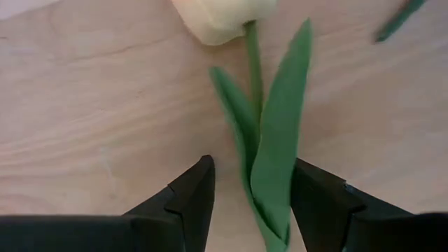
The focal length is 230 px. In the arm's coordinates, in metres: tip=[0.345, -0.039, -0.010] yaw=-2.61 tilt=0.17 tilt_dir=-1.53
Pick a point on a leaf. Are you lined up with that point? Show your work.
Leaf: at (283, 211)
Going straight down, the gripper lands at: (246, 167)
Error right in the image: about 0.017 m
Error up in the image: about -0.019 m
Image right, in the arm's axes = (cos(yaw), sin(yaw)) = (cos(-2.61), sin(-2.61)) = (-0.862, -0.507)
Image up, in the arm's axes = (-sin(yaw), cos(yaw)) = (0.507, -0.862)
Move = error right * image right + error up * image up = 0.017 * (-0.862, -0.507) + (-0.019) * (0.507, -0.862) = (-0.024, 0.008) m
Goal = tip + move = (0.345, -0.039) + (-0.024, 0.008) = (0.321, -0.031) m
Distance to move = sqrt((-0.024)^2 + 0.008^2) = 0.025 m
Lined up (within 0.02 m)? 0.025 >= 0.02, so no
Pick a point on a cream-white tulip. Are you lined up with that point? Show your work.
Cream-white tulip: at (220, 17)
Going straight down, the gripper lands at: (246, 167)
Error right in the image: about -0.012 m
Error up in the image: about 0.064 m
Image right, in the arm's axes = (cos(yaw), sin(yaw)) = (cos(-2.61), sin(-2.61)) = (-0.862, -0.507)
Image up, in the arm's axes = (-sin(yaw), cos(yaw)) = (0.507, -0.862)
Move = error right * image right + error up * image up = -0.012 * (-0.862, -0.507) + 0.064 * (0.507, -0.862) = (0.043, -0.049) m
Goal = tip + move = (0.345, -0.039) + (0.043, -0.049) = (0.388, -0.088) m
Distance to move = sqrt(0.043^2 + (-0.049)^2) = 0.065 m
Lined up (within 0.02 m)? 0.065 >= 0.02, so no
